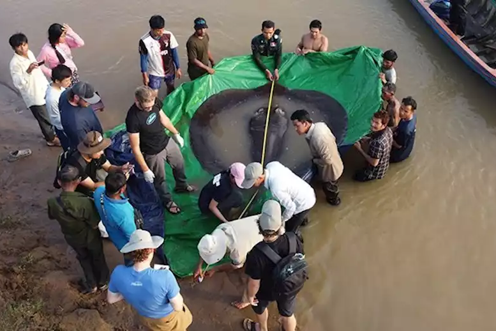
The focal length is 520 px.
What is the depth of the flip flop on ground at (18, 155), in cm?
666.8
